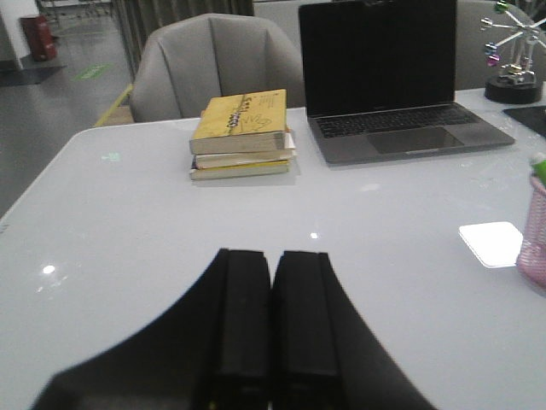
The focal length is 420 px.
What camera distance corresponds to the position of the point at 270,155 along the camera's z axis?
0.641 m

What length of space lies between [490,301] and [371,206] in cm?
19.1

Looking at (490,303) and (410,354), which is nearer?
(410,354)

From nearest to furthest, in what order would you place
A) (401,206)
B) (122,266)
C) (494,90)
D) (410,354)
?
1. (410,354)
2. (122,266)
3. (401,206)
4. (494,90)

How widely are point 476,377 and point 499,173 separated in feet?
1.176

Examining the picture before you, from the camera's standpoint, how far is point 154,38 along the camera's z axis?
3.630ft

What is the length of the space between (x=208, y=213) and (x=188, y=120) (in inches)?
15.29

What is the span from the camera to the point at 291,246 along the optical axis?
1.596ft

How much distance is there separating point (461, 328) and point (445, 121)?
479mm

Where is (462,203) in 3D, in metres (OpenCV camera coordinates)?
(0.241, 0.023, 0.537)

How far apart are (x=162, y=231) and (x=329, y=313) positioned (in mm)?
473

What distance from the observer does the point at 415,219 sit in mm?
514

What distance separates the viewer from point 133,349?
6.9 cm

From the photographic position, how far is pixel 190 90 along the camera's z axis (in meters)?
1.136

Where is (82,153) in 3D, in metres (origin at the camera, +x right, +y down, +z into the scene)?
(-0.354, -0.060, 0.780)

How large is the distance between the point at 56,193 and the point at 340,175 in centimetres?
43.7

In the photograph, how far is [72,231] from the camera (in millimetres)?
549

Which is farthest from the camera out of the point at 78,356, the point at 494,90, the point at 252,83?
the point at 252,83

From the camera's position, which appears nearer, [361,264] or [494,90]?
[361,264]

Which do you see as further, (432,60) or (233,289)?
(432,60)

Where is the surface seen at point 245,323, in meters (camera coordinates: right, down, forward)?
(-0.006, 0.028, 0.084)

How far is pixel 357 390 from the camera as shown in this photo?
0.217ft

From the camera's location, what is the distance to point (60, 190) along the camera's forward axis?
2.148 ft
